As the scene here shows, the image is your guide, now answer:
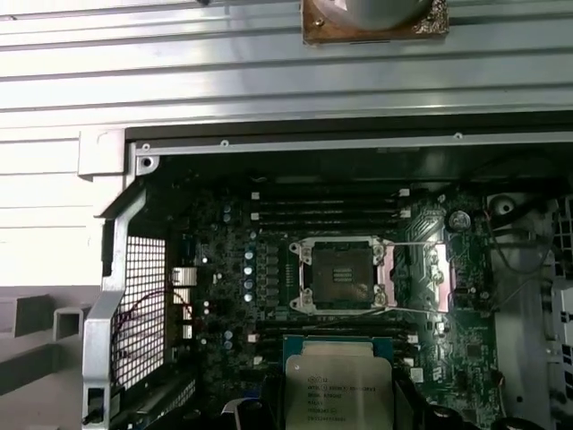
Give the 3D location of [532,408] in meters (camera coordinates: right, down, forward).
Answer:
(0.231, 0.178, 0.329)

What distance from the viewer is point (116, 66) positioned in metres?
0.413

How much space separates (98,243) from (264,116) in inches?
9.04

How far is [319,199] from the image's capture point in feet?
1.168

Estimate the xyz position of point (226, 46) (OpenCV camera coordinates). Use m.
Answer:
(-0.069, -0.199, 0.405)

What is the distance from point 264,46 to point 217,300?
28.6cm

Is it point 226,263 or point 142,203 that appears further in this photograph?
point 226,263

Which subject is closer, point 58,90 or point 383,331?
point 383,331

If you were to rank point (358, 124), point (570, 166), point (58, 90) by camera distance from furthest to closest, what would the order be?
point (58, 90) > point (570, 166) > point (358, 124)

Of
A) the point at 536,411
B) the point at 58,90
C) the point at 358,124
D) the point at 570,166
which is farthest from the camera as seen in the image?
the point at 58,90

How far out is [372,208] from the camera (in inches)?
13.81

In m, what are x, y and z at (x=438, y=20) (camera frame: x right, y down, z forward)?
(0.166, -0.216, 0.381)

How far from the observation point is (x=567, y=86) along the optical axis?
0.371 m

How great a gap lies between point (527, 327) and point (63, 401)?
0.475 m

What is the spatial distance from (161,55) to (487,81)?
36.7cm

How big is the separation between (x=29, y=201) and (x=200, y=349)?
0.864ft

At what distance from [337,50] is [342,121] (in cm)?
22.8

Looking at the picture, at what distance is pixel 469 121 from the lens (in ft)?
0.674

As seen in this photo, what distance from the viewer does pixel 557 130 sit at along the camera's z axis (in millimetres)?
202

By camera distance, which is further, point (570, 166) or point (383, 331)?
point (383, 331)

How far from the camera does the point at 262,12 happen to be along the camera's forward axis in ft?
1.332

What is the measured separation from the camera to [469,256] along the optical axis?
1.124 ft

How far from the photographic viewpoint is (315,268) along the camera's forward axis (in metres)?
0.348
